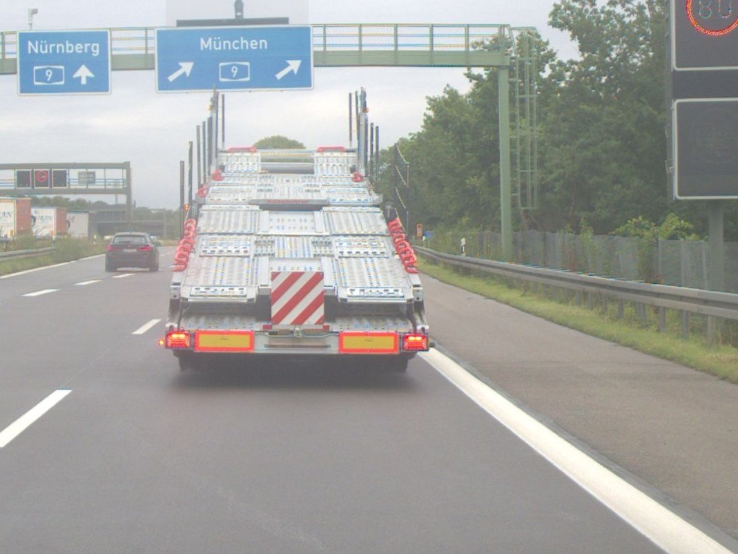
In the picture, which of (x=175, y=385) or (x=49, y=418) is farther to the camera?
(x=175, y=385)

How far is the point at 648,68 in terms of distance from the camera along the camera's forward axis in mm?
67699

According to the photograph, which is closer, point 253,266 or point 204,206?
point 253,266

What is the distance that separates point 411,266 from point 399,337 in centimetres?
243

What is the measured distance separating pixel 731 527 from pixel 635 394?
10.3 m

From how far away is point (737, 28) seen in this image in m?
37.9

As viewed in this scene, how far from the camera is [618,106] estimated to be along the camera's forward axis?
67717mm

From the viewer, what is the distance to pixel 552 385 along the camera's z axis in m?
24.0

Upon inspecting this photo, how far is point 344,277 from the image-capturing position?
2170 cm

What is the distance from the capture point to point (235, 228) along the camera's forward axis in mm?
26863

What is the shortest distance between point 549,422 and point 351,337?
10.4 ft

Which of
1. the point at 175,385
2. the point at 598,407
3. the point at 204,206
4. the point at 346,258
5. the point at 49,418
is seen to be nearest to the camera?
the point at 49,418

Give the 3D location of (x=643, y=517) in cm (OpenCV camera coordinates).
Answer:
(149, 130, 1300)

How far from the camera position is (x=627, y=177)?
77188 millimetres

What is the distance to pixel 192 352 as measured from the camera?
21.7 m

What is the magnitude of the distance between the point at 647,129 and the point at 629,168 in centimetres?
1033

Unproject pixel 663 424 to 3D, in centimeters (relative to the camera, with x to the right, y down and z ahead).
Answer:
(239, 119, 1932)

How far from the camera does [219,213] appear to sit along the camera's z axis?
28091 millimetres

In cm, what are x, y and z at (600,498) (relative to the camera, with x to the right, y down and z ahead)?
(136, 130, 1401)

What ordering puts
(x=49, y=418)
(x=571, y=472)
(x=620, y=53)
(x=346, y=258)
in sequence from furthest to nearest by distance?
(x=620, y=53) > (x=346, y=258) > (x=49, y=418) > (x=571, y=472)

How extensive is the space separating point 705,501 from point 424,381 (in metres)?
8.06

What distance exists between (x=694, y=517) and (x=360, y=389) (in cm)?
903

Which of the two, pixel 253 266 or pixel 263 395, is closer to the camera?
pixel 263 395
